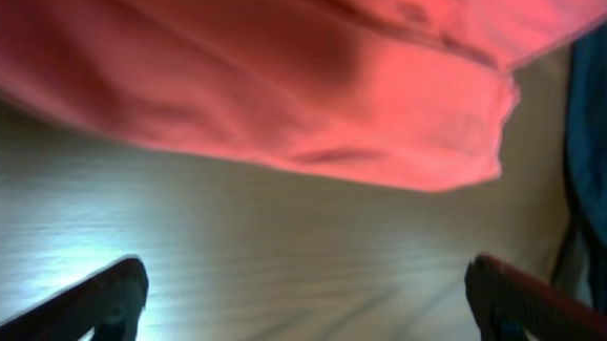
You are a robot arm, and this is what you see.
gap between jaw tips and the blue garment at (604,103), in centimeters? A rough figure will do. Answer in JSON.

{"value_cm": 41}

